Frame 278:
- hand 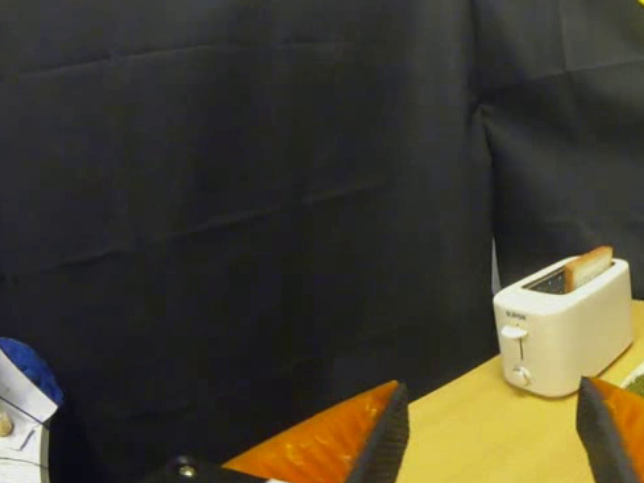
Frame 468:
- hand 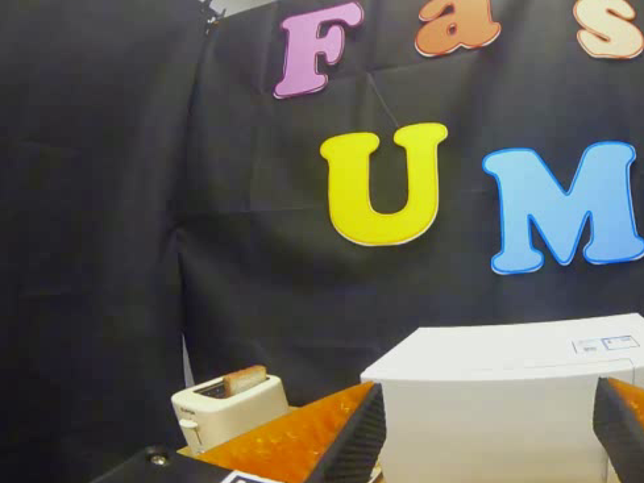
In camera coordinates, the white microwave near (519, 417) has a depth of 41.3 cm.
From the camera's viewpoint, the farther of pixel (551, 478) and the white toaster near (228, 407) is the white toaster near (228, 407).
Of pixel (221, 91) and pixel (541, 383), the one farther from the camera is pixel (221, 91).
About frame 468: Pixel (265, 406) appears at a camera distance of 69.4 cm.
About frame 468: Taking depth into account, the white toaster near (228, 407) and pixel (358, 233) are 53.4 cm apart.
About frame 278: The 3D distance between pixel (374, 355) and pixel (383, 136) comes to 52.0 cm.
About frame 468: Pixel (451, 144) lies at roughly 90.8 cm from the camera.
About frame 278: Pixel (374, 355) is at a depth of 87.9 cm.
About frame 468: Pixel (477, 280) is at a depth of 85.4 cm.
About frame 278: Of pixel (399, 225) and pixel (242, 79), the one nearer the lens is pixel (242, 79).
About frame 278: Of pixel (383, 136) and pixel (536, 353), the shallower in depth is pixel (536, 353).
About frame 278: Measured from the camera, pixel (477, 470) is 39.4 cm away.
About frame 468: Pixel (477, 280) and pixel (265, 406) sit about 51.6 cm from each other.
